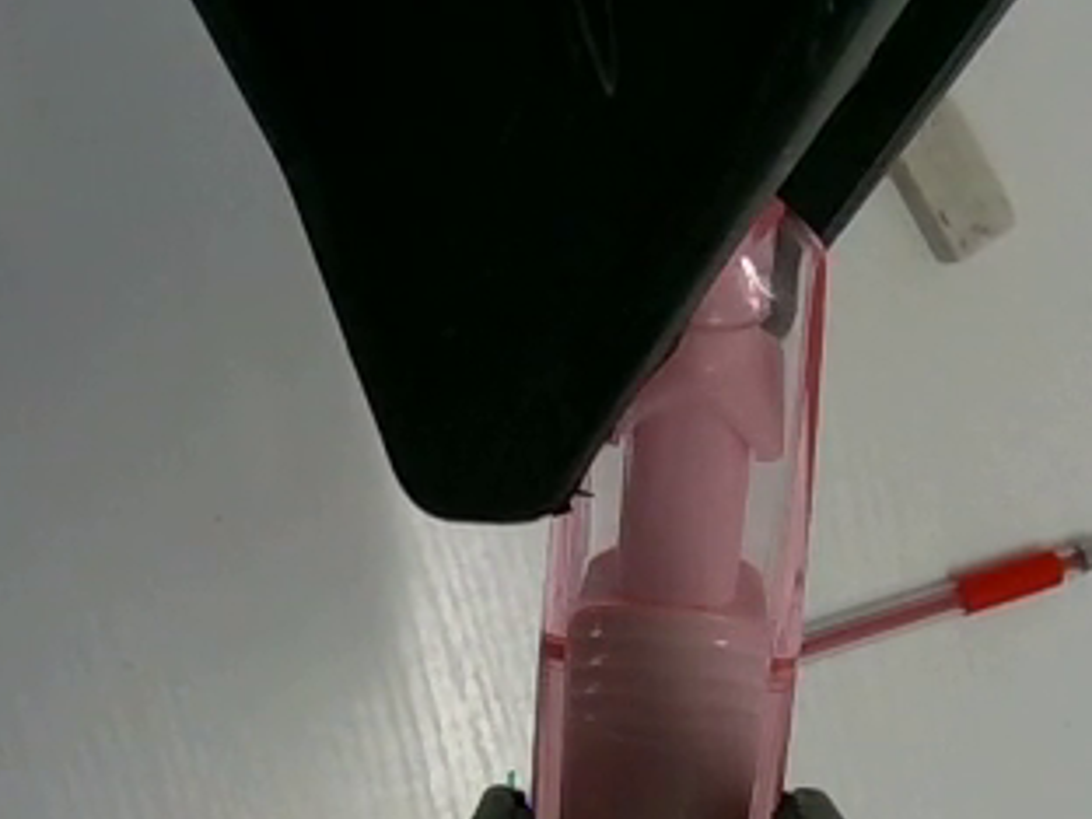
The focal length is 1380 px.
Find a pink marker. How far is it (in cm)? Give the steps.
Position in the image: (673, 656)
Opposite edges: (544, 581), (802, 600)
Apparent span = √((802 - 544)² + (600 - 581)²) = 259 px
Actual span ≈ 2.5 cm
Depth = focal length × actual span / apparent span = 1380 × 2.5 / 259 = 13.3 cm
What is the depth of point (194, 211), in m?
0.30
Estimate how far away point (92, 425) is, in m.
0.30
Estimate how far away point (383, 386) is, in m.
0.10
